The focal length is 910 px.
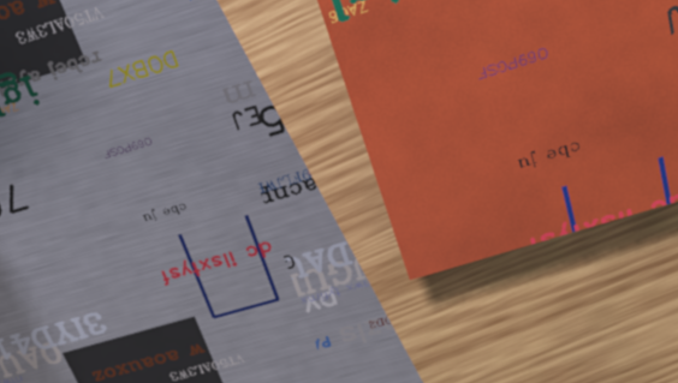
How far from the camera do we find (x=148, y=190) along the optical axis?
35.2 centimetres

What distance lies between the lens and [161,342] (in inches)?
15.07

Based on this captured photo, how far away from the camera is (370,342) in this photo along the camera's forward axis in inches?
15.32

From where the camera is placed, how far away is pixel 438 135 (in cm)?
31.6

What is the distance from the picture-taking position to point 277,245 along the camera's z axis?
0.366 m

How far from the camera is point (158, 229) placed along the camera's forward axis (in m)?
0.360

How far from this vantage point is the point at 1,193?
13.72 inches

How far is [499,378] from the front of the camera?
40.0cm
